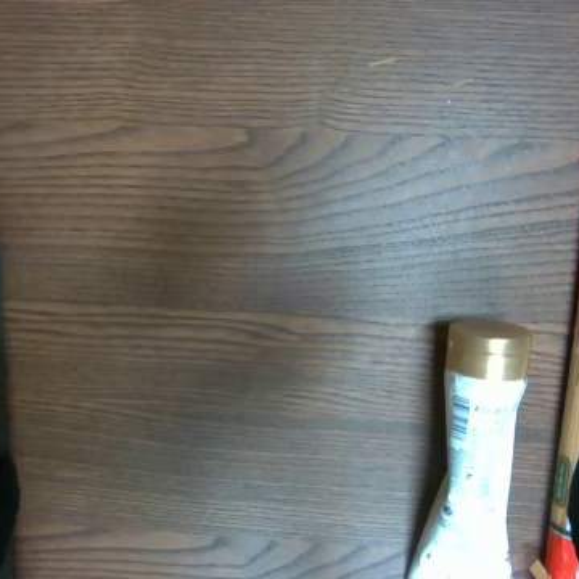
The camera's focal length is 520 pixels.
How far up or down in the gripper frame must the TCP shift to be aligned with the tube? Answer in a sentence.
In the eye-in-hand camera, the up/down gap between the gripper's aim and the tube is 21.1 centimeters down.
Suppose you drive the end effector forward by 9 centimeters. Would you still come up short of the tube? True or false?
true
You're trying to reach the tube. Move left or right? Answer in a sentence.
To reach the tube, the hand has to go right.
